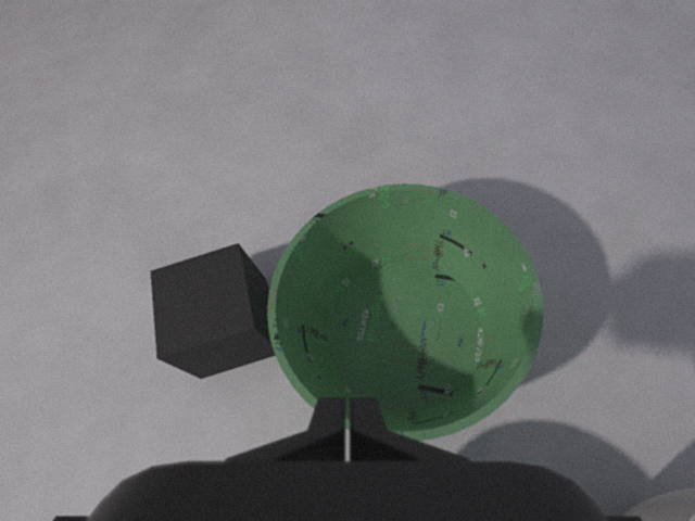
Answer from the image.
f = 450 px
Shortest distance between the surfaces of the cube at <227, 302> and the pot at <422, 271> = 1.3 cm
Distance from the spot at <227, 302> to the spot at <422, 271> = 14.1 cm
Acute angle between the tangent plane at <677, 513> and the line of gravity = 1°
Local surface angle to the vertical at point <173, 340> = 90°
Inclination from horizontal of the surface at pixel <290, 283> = 79°
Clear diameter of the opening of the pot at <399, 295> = 14.3 cm
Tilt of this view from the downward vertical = 27°
